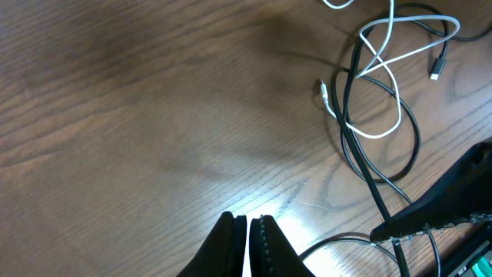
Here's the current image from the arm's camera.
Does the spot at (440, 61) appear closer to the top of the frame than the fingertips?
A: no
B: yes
B: yes
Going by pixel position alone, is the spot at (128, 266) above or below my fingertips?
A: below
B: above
A: below
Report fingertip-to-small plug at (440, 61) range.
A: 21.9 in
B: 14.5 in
B: 14.5 in
